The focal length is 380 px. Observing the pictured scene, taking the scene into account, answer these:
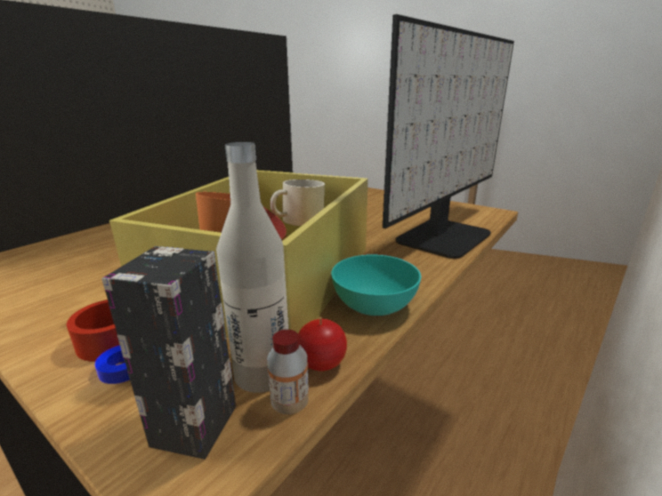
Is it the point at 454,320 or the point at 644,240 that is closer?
the point at 644,240

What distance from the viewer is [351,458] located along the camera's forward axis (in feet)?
4.664

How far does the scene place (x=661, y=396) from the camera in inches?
14.83

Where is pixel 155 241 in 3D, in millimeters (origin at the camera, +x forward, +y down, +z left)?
(563, -10, 261)

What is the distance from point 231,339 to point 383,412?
4.410 ft

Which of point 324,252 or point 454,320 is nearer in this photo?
point 324,252

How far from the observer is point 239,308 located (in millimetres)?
433

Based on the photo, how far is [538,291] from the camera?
101.19 inches

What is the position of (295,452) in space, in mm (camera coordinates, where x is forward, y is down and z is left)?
(409, 222, 38)

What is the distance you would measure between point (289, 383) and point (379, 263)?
0.341 m

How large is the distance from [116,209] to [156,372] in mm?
894

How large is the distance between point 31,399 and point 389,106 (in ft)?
2.159

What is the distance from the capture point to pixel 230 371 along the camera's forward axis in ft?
1.422

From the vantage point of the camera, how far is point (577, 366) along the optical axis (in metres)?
1.882

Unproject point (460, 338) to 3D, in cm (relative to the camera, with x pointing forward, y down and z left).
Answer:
(209.7, 49.8, -71.0)

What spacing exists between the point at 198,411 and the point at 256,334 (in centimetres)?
10.4

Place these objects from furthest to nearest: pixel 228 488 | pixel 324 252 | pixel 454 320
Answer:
pixel 454 320
pixel 324 252
pixel 228 488

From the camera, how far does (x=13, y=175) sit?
88.6 cm

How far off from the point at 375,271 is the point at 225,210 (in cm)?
29.9

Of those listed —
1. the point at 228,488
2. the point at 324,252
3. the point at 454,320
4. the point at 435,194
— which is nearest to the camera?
the point at 228,488

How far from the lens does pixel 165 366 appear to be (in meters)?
0.351

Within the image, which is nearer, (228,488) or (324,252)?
(228,488)

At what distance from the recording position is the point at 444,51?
2.370 ft
